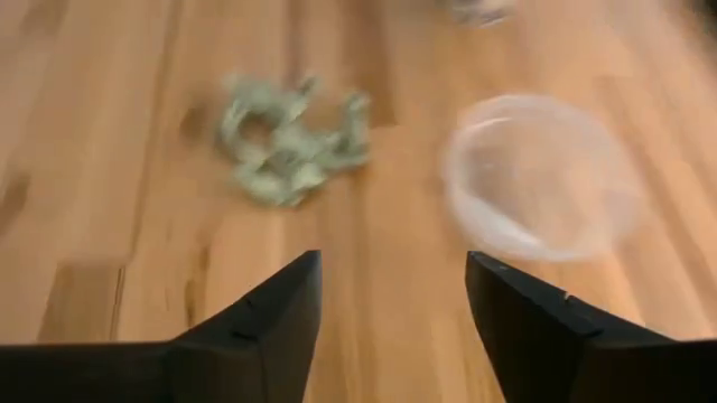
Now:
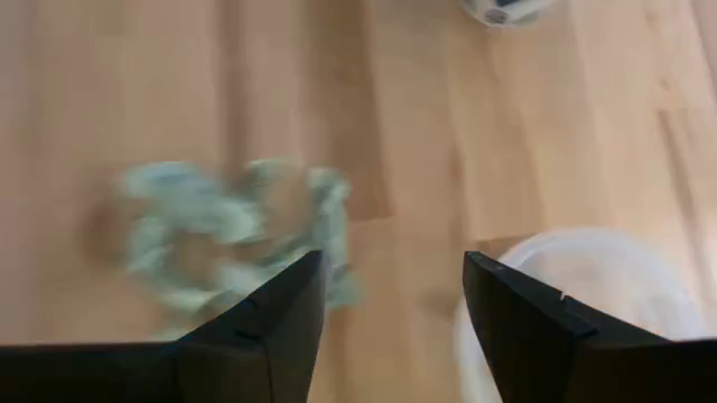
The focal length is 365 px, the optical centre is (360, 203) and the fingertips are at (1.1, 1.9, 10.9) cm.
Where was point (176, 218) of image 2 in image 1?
[252, 105]
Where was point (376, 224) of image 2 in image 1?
[388, 126]
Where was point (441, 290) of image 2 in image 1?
[436, 177]
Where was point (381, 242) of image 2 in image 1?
[391, 137]
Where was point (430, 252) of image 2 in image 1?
[428, 150]
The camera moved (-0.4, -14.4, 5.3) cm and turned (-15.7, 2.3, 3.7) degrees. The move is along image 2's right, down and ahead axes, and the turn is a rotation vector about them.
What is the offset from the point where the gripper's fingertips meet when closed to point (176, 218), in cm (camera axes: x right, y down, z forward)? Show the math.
In image 1: (252, 105)
Lens distortion: small
Without the rotation = (252, 105) rotated by (15.7, -2.3, -3.7) degrees = (211, -7)
Shift in y = -7 − 218 = -225 px
Pixels from centre = -7 − 203 = -210 px
Depth = (focal length × move down − pixels from centre × move ahead) / shift = (365 × (-14.4) − (-210) × 5.3) / (-225) = (-5256 − (-1113)) / (-225) = -4143 / (-225) = 18.4 cm
Right of the camera = (x − centre x) × depth / focal length = (176 − 360) × 18.4 / 365 = -9.3 cm
Down from the camera = (y − centre y) × depth / focal length = (218 − 203) × 18.4 / 365 = 0.8 cm
Offset = (right, down, depth) − fingertips = (-9.3, 0.8, 18.4) − (1.1, 1.9, 10.9) = (-10.4, -1.1, 7.5) cm
Would the fingertips close on that exact spot? no
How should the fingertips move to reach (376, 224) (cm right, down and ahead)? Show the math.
In image 1: (388, 126)
Lens distortion: small
Without the rotation = (388, 126) rotated by (15.7, -2.3, -3.7) degrees = (366, 11)
Shift in y = 11 − 224 = -213 px
Pixels from centre = 11 − 203 = -192 px
Depth = (focal length × move down − pixels from centre × move ahead) / shift = (365 × (-14.4) − (-192) × 5.3) / (-213) = (-5256 − (-1017.6)) / (-213) = -4238.4 / (-213) = 19.9 cm
Right of the camera = (x − centre x) × depth / focal length = (376 − 360) × 19.9 / 365 = 0.9 cm
Down from the camera = (y − centre y) × depth / focal length = (224 − 203) × 19.9 / 365 = 1.1 cm
Offset = (right, down, depth) − fingertips = (0.9, 1.1, 19.9) − (1.1, 1.9, 10.9) = (-0.2, -0.8, 9.0) cm
Would the fingertips close on that exact spot? no
